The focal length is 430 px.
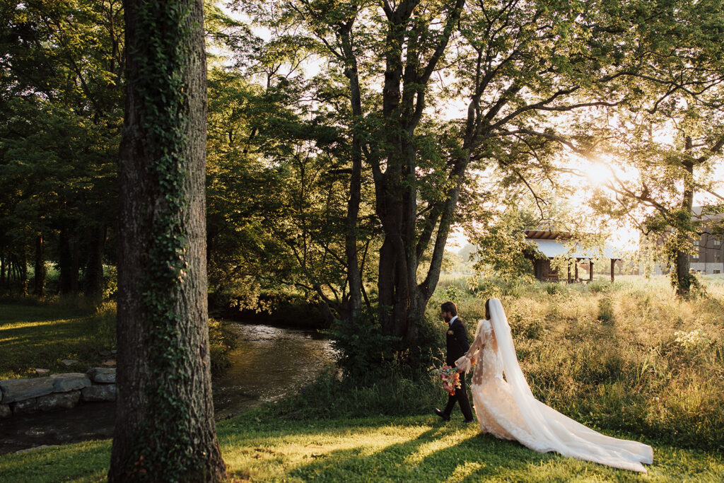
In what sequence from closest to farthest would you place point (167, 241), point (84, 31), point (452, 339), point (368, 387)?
point (167, 241)
point (452, 339)
point (368, 387)
point (84, 31)

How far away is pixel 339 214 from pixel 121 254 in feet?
30.0

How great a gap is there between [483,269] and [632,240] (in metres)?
5.86

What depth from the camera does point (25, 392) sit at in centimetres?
1080

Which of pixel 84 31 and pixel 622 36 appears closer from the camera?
pixel 622 36

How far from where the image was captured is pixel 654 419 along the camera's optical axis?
6.89 meters

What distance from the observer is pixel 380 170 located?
12.4 meters

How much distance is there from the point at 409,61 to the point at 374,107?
2.57 meters

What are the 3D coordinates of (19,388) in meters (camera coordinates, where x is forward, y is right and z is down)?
(10.82, -8.53, 3.66)

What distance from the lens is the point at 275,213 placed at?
48.5 feet

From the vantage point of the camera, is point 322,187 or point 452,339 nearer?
point 452,339

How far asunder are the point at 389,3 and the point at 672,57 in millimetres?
8115

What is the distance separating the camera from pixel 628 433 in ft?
22.7

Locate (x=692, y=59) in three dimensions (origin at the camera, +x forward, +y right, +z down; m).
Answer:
(12.33, 9.37, -5.17)

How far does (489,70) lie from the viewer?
1242cm

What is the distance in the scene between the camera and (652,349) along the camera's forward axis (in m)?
9.84

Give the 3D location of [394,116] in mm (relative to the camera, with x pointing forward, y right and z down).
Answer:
(11914, 882, -3430)

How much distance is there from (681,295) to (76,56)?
2729cm

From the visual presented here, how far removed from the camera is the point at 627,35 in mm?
12211

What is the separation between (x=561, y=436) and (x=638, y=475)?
1.02m

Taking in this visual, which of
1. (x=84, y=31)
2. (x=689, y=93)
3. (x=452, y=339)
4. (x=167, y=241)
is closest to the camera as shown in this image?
(x=167, y=241)

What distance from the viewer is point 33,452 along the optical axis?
722 centimetres

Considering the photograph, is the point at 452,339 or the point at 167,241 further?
the point at 452,339
